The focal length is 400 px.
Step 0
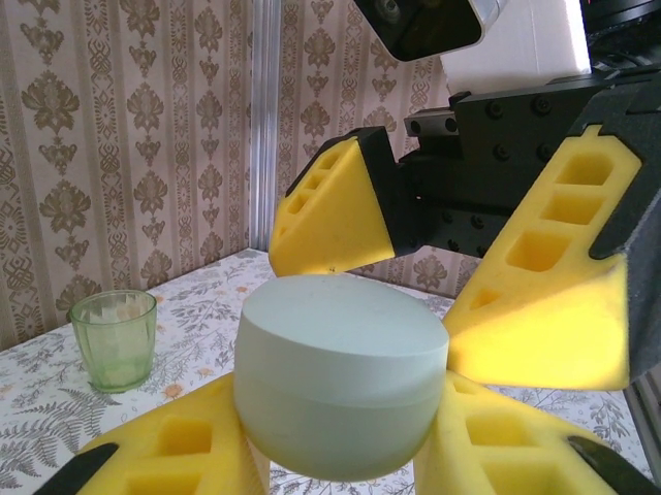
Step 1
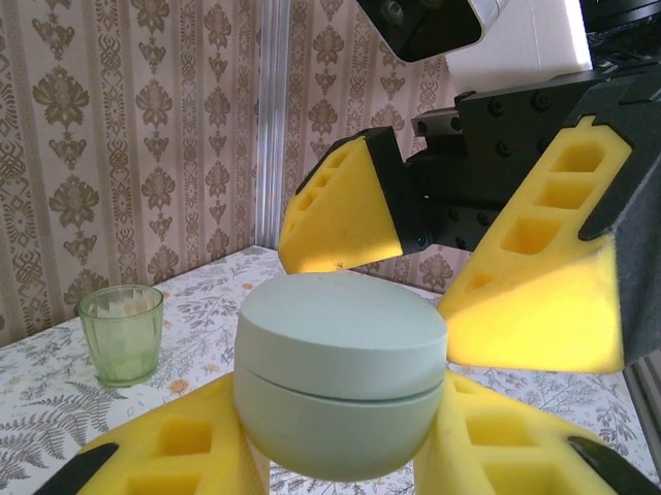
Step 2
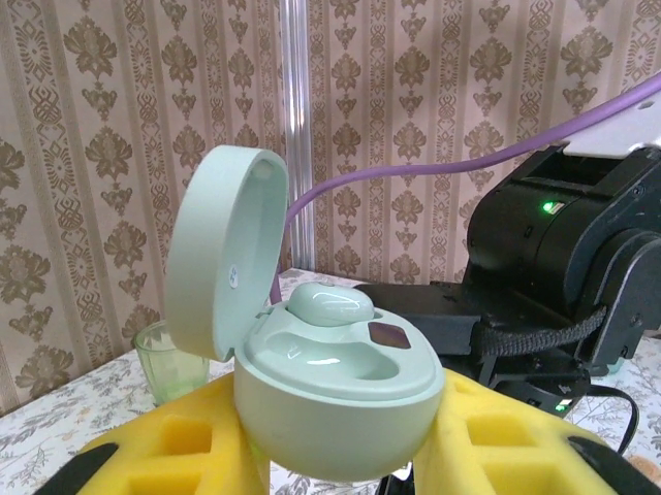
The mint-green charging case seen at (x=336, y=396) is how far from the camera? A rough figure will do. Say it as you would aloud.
seven centimetres
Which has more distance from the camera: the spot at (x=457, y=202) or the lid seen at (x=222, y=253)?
the spot at (x=457, y=202)
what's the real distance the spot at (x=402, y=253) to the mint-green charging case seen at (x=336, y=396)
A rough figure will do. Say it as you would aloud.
eighty-one centimetres
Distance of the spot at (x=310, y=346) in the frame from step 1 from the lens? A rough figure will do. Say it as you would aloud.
six centimetres
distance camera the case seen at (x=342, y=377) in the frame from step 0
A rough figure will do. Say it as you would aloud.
six centimetres
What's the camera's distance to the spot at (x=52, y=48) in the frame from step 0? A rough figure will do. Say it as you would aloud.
forty-nine centimetres
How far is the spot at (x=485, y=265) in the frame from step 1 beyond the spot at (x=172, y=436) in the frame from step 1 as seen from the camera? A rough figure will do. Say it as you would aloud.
two centimetres
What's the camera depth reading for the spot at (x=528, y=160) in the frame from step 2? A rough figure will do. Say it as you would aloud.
twenty-two centimetres
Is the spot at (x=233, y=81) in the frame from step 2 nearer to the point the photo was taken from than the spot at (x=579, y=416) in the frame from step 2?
no
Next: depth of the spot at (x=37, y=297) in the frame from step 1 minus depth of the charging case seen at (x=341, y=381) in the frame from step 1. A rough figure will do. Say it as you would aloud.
forty-seven centimetres
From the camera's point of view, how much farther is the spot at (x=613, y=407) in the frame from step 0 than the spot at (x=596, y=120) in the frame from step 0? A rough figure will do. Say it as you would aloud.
thirty-eight centimetres
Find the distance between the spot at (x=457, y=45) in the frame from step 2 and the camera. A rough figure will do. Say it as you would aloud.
seventy-one centimetres
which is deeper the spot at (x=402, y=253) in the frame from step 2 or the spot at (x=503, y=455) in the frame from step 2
the spot at (x=402, y=253) in the frame from step 2
